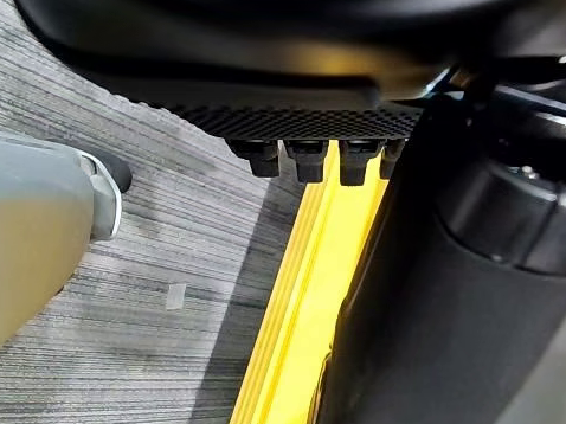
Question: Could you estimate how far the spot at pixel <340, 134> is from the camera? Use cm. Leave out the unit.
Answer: 9.3

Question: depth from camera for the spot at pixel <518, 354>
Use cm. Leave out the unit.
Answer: 5.8

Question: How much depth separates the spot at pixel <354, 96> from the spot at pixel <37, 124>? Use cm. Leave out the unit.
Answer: 44.6

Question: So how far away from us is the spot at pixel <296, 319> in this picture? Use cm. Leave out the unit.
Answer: 46.8

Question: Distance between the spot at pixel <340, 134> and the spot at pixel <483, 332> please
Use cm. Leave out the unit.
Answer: 5.8

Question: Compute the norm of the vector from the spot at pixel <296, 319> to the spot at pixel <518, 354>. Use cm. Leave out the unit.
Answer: 42.7

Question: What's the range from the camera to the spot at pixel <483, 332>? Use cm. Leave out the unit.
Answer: 5.6

